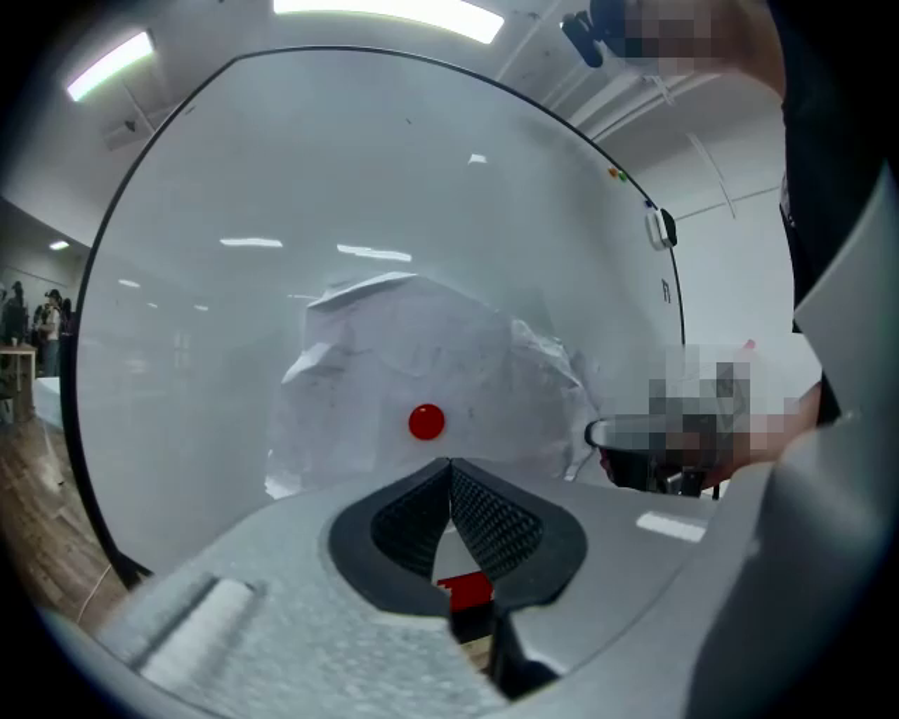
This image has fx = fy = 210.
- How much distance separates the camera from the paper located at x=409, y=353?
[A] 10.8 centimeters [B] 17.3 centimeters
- [B] 17.3 centimeters
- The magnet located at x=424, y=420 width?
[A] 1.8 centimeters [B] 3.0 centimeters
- [B] 3.0 centimeters
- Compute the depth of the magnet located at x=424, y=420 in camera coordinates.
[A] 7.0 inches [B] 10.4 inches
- [A] 7.0 inches
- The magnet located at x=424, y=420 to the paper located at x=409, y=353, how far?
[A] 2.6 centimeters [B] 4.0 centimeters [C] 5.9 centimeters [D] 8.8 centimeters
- [C] 5.9 centimeters
